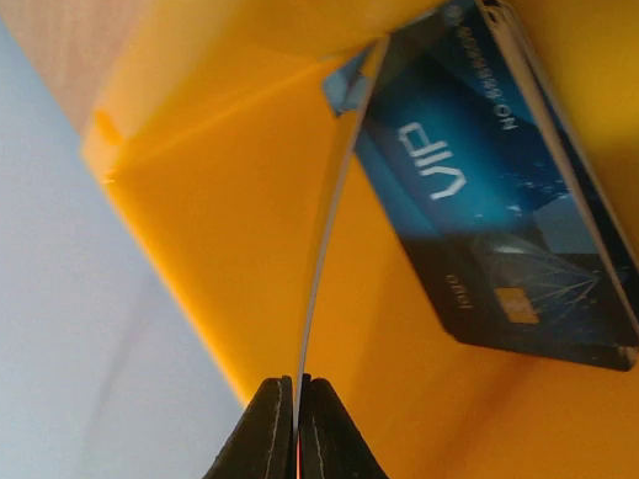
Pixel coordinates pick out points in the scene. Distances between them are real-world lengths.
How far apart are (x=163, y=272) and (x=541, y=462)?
0.099 meters

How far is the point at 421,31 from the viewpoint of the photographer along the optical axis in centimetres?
10.6

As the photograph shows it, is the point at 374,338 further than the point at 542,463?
Yes

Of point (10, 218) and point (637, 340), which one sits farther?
point (10, 218)

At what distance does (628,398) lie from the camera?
0.111m

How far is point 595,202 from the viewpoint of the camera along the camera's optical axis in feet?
0.344

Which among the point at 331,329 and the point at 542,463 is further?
the point at 331,329

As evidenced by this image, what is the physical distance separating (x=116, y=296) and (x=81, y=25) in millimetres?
296

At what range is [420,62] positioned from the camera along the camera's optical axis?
11.0 cm

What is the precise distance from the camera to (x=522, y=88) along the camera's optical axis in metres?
0.097

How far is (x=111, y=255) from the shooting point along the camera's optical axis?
496mm

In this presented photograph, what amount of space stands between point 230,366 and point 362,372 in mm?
40

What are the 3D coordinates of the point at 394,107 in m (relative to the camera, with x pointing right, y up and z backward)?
(0.019, 0.033, -0.122)

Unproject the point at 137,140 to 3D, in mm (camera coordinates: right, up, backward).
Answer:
(-38, 20, -98)

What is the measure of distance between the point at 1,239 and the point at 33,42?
0.638ft

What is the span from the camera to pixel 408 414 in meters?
0.146

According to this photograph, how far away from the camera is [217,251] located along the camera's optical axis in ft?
0.393
